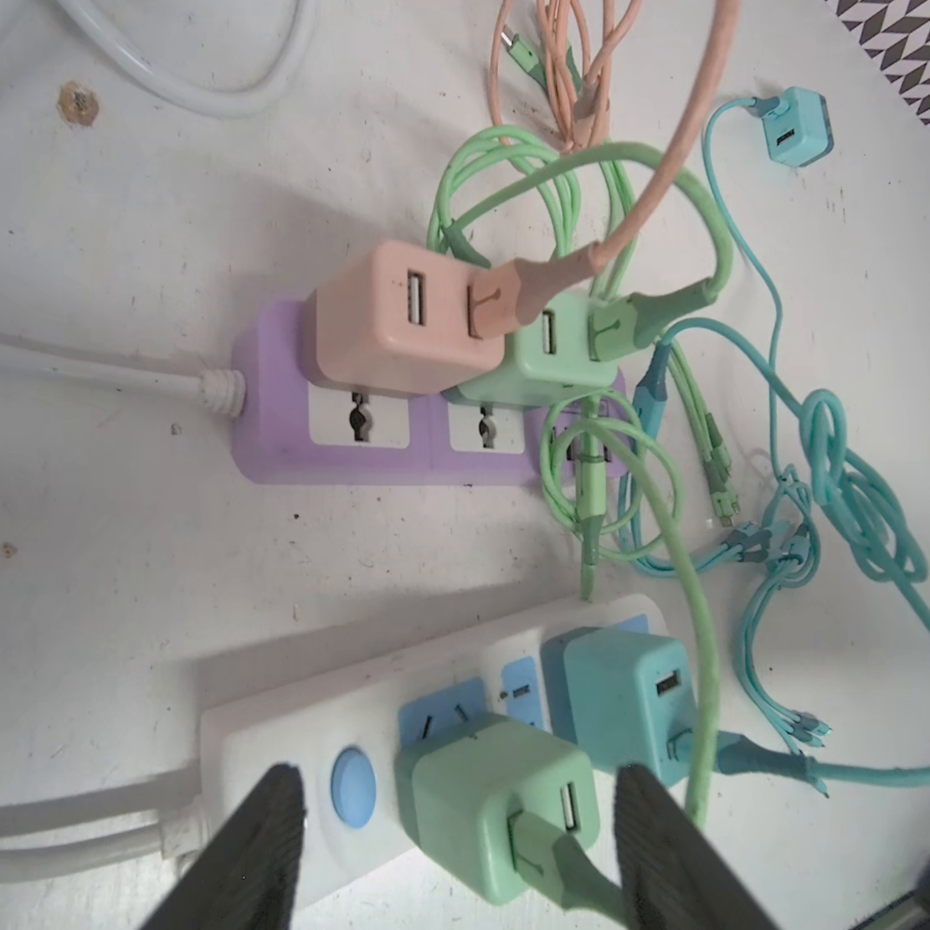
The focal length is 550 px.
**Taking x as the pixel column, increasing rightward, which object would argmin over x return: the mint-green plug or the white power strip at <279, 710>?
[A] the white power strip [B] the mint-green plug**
[A]

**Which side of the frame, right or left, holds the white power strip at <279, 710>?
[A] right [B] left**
[B]

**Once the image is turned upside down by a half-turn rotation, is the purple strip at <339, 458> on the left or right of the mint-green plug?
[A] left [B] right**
[B]

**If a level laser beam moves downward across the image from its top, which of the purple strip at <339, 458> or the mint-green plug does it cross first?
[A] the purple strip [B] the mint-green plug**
[A]

